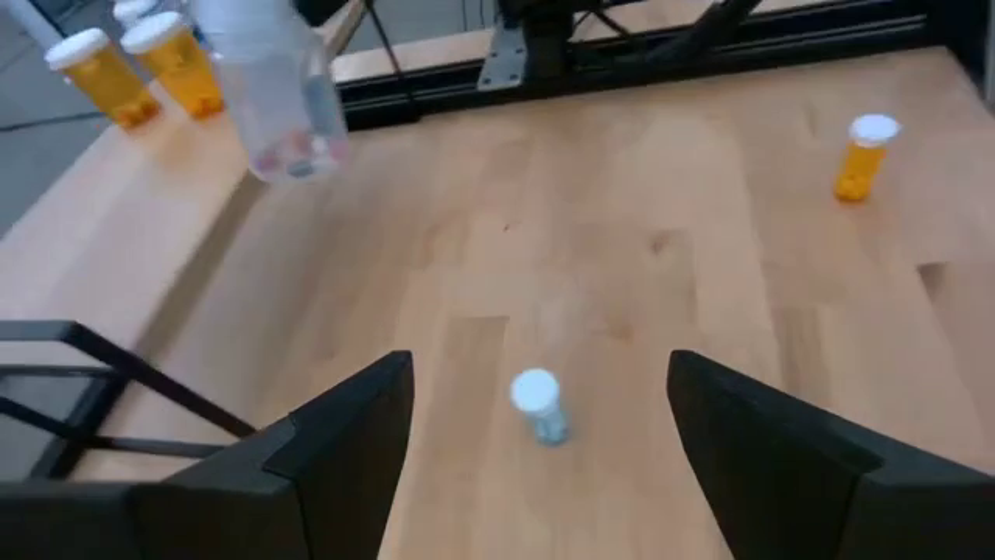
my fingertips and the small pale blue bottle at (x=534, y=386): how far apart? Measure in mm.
About 176 mm
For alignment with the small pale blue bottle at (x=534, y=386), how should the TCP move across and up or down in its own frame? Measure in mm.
7 mm right / 94 mm down
